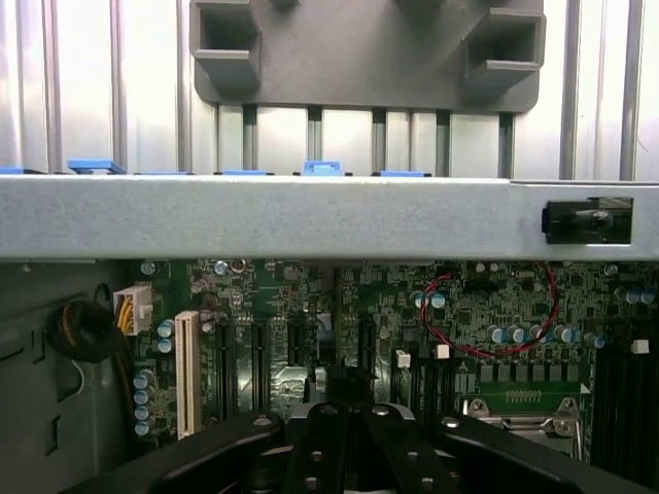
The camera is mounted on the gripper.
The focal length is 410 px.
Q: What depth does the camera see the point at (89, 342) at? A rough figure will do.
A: Relative to the camera, the point at (89, 342) sits at a depth of 7 inches.
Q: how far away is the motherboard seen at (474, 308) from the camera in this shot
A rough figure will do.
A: Measured from the camera, the motherboard seen at (474, 308) is 9 inches away.
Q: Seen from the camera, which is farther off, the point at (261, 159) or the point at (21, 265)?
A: Of the point at (261, 159) and the point at (21, 265), the one farther from the camera is the point at (261, 159).
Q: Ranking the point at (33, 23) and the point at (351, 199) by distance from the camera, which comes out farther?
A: Of the point at (33, 23) and the point at (351, 199), the camera is farther from the point at (33, 23).
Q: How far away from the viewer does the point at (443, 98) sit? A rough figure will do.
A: From the viewpoint of this photo, the point at (443, 98) is 10 inches away.
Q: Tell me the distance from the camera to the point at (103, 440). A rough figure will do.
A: Looking through the camera, the point at (103, 440) is about 8 inches away.
